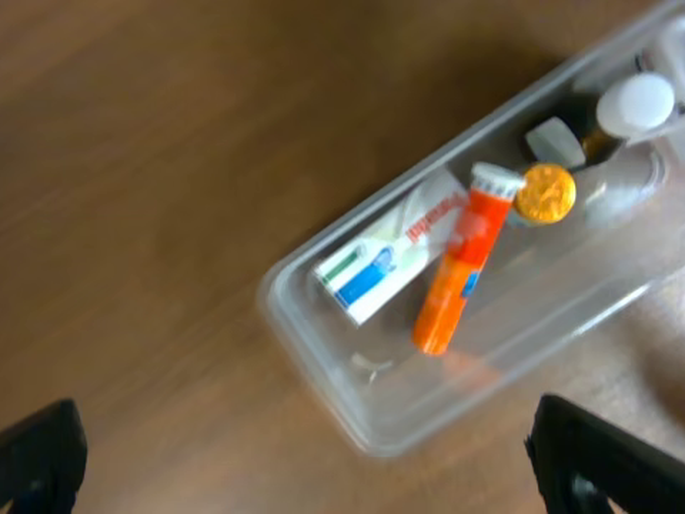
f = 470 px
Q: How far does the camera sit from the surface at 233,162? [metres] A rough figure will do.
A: 0.36 m
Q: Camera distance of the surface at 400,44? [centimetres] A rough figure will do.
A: 36 cm
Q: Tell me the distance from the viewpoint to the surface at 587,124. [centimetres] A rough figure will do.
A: 28 cm
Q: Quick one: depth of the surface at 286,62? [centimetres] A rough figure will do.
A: 36 cm
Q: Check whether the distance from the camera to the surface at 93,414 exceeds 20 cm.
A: yes
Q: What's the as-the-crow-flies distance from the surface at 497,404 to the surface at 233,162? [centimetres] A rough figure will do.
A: 29 cm
